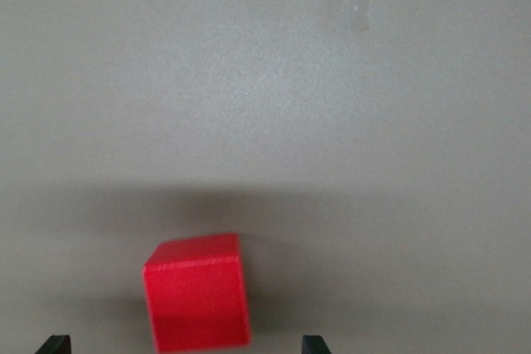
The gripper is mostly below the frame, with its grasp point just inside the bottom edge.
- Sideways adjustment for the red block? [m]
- 0.003 m to the right.
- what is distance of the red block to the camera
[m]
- Approximately 0.188 m.
